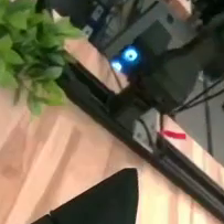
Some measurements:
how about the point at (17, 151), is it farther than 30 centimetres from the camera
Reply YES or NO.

YES

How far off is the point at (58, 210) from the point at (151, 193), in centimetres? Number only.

53.2

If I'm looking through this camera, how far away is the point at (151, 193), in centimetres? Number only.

59.4

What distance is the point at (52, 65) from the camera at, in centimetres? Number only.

42.4

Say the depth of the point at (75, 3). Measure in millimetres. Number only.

2321

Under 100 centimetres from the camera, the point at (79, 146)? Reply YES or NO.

YES

